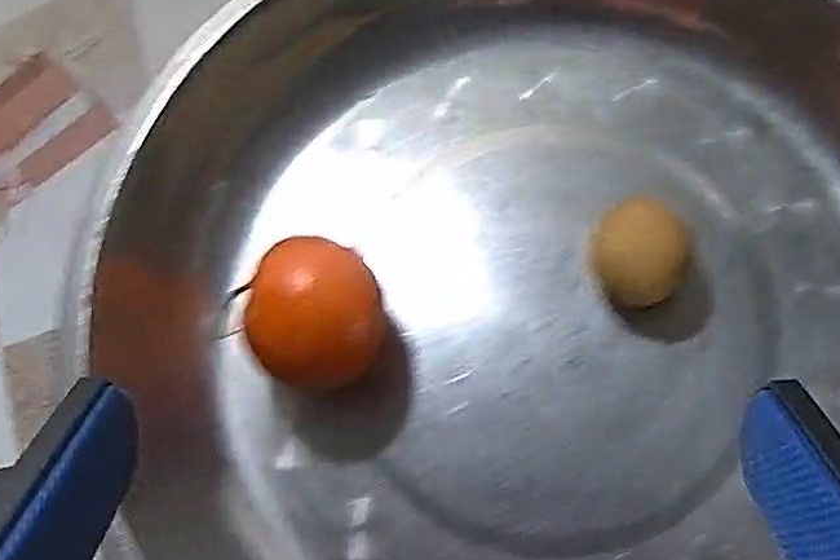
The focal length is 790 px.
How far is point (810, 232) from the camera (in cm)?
20.1
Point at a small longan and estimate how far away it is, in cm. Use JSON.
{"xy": [641, 239], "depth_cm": 18.3}
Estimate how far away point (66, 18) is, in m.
0.258
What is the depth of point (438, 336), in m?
0.200
